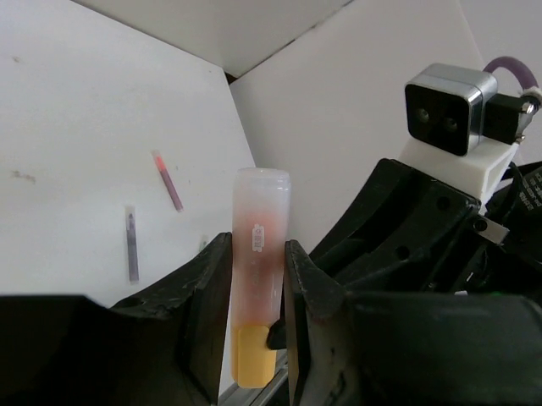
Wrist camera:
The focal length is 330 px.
Tell the distance of the fingers tips to the grey pen.
The grey pen is 15.5 in away.
